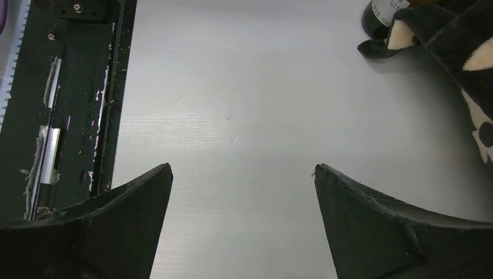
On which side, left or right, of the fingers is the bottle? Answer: right
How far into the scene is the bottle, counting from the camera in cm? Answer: 38.2
